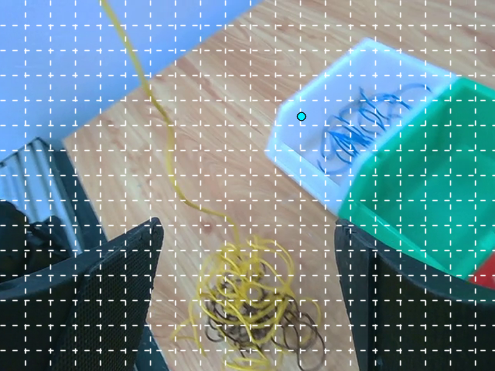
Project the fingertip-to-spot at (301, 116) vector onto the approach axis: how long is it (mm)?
231 millimetres ahead.
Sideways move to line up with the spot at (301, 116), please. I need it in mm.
51 millimetres to the right, more or less.
